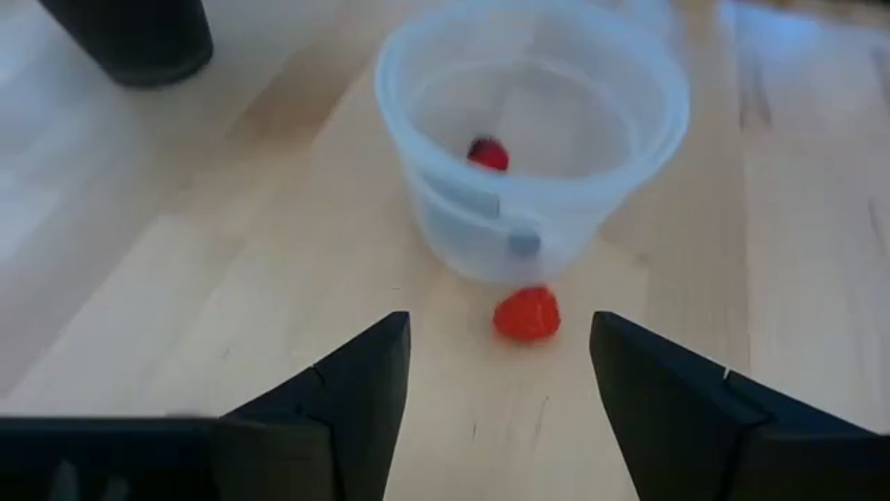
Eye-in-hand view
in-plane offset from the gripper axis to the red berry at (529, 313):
right 0.9 inches, then down 1.3 inches
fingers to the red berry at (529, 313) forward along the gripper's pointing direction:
2.8 inches
